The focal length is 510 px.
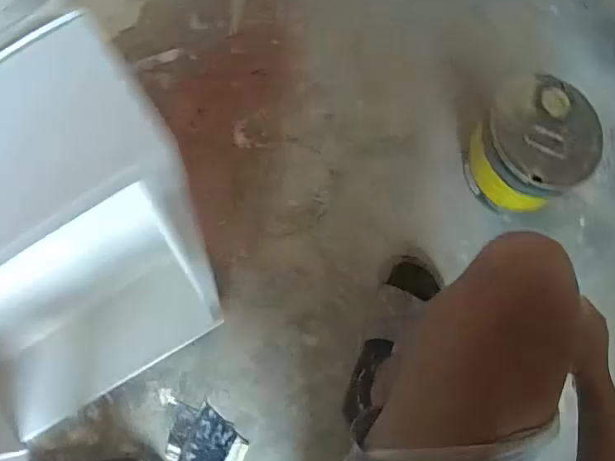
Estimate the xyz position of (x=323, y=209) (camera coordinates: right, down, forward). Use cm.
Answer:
(2.6, -3.3, 81.8)

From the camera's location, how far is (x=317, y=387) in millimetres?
772

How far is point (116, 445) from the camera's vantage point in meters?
0.786

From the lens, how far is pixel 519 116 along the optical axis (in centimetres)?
62.5

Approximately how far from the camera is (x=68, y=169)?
24.5 centimetres

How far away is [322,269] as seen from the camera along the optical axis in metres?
0.801

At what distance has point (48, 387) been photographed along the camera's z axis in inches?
26.23

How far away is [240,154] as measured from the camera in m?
0.846

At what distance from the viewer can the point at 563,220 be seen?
797 millimetres

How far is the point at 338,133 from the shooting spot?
0.842 meters
